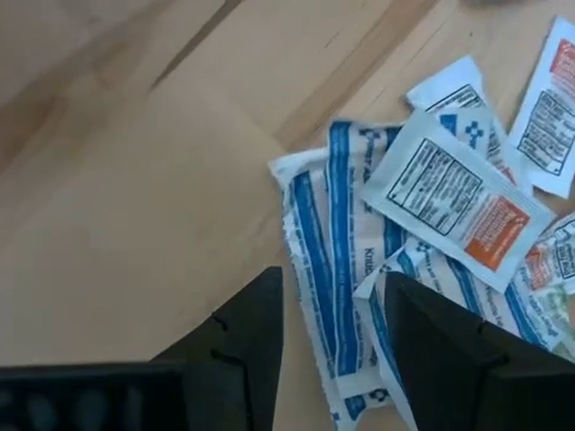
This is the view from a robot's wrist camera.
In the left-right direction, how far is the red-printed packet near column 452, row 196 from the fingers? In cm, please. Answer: 3.8 cm right.
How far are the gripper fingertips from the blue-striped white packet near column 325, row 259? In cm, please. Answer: 1.2 cm.
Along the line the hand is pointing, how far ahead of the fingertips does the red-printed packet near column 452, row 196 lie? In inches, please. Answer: 1.0 in.
